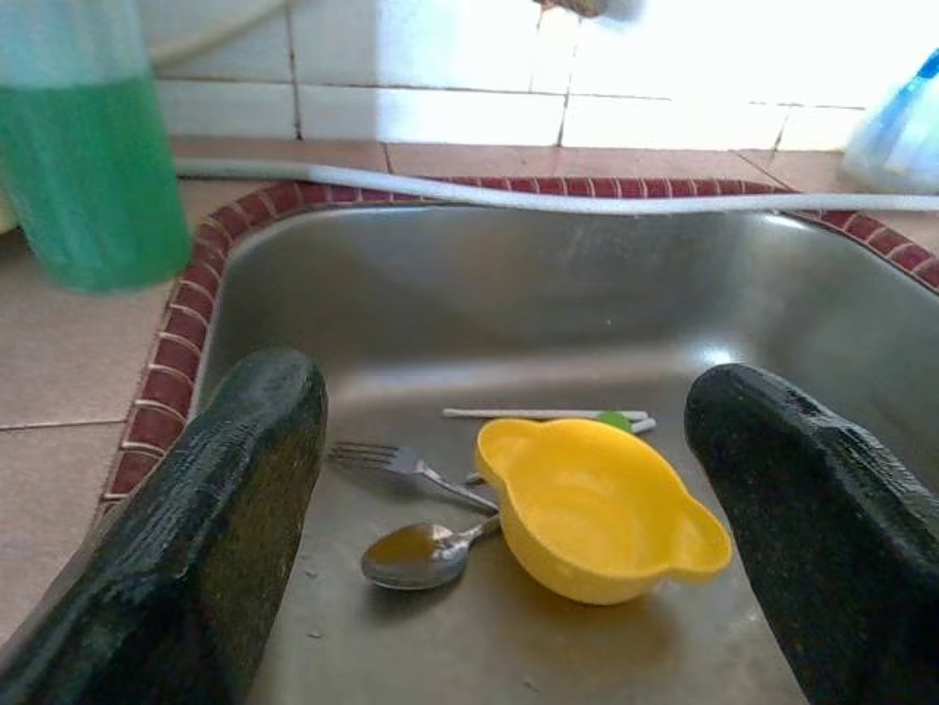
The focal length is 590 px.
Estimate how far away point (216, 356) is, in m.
0.246
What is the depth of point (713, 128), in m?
0.460
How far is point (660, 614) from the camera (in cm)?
32.2
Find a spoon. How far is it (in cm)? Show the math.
Pixel: (417, 551)
Edges: (427, 524), (434, 588)
Span in the image = √((434 − 427)² + (588 − 524)²) = 64 px
True span ≈ 3.5 cm
Depth = focal length × true span ÷ span in the image = 590 × 3.5 ÷ 64 = 32.3 cm
